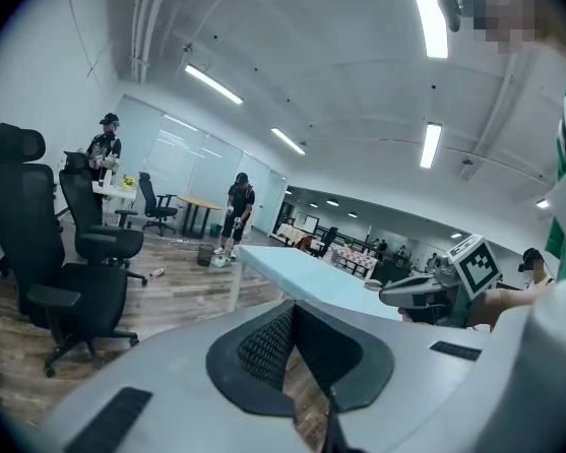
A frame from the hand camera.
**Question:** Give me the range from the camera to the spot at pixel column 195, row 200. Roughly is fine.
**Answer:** 306 centimeters

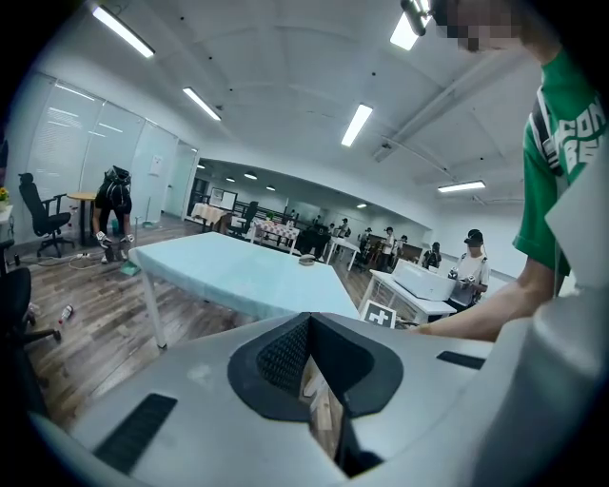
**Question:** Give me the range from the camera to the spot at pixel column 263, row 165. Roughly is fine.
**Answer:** 354 centimeters

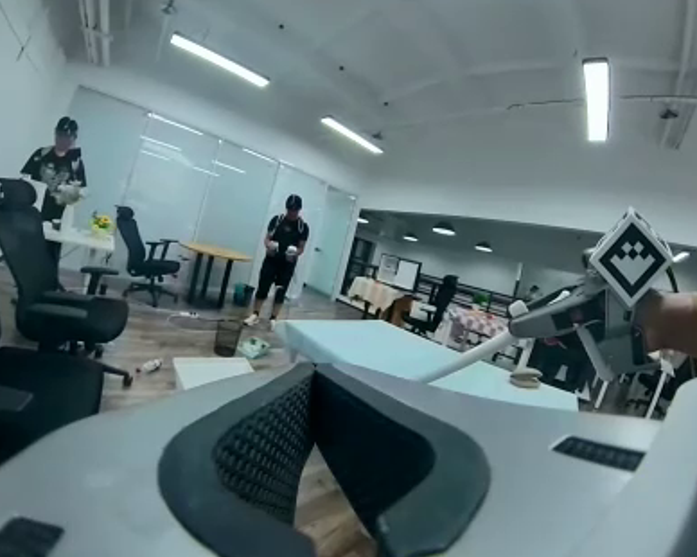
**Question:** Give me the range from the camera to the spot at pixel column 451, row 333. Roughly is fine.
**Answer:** 326 centimeters

